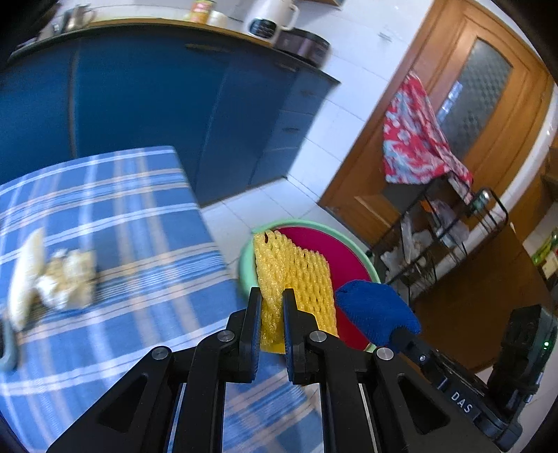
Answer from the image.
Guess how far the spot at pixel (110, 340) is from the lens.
12.4 cm
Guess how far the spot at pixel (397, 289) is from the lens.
103.9 cm
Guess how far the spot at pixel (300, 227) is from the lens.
36.1 cm
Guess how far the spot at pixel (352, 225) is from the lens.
133.9 cm
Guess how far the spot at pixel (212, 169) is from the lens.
85.5 cm
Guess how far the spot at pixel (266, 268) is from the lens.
12.0 cm
